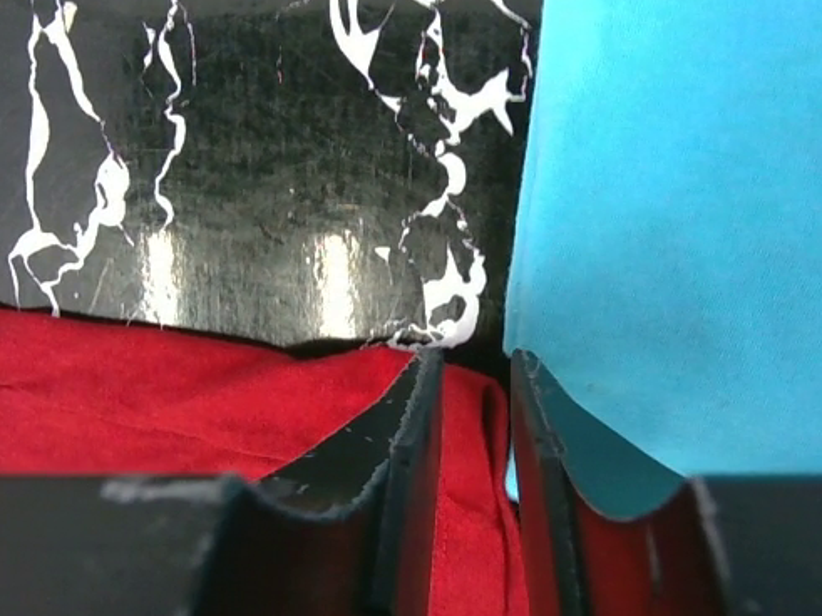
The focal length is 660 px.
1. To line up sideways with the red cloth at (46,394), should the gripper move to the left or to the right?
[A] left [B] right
[A] left
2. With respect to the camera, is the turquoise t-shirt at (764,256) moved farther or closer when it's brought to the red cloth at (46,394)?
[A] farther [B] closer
[A] farther
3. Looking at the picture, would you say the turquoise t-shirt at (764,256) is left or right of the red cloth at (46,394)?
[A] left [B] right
[B] right
